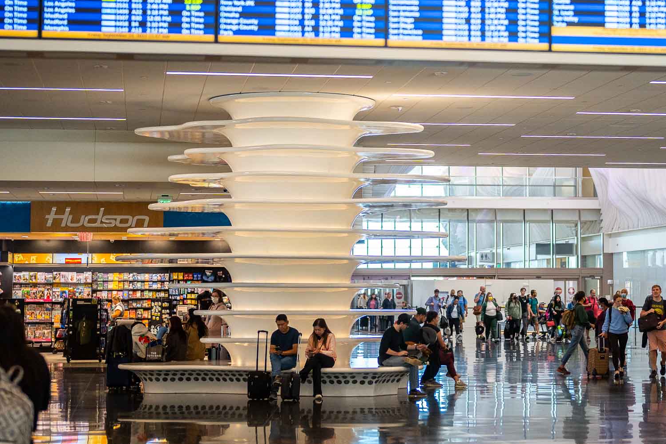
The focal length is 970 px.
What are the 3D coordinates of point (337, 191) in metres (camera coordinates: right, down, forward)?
(0.06, -0.42, 13.51)

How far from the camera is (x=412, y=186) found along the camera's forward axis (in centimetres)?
4421

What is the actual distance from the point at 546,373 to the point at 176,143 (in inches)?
327

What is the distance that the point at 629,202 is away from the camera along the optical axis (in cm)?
4085

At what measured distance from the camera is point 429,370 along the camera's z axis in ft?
50.5

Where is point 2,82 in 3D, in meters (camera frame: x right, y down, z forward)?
(-4.48, -1.90, 13.23)

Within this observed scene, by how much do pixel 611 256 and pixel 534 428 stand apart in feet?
116

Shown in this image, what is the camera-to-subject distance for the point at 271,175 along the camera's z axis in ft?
42.7

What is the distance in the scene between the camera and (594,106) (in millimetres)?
14984

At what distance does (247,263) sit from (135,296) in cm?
1373

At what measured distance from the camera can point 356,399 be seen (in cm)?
1318

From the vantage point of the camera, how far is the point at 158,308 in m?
26.6

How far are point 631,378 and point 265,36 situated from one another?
41.7ft

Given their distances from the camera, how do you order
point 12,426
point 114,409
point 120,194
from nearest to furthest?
point 12,426, point 114,409, point 120,194

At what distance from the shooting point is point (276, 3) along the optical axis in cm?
563

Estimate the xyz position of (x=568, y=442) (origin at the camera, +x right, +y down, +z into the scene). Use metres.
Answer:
(2.28, 2.14, 9.32)

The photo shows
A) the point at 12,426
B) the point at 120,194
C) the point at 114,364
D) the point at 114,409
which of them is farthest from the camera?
the point at 120,194

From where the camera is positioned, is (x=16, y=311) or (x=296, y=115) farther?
(x=296, y=115)

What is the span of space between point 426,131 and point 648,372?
237 inches

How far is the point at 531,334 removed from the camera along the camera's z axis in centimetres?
3571

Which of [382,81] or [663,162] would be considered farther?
[663,162]

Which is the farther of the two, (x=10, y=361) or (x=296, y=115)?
(x=296, y=115)

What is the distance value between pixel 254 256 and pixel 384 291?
3245 centimetres
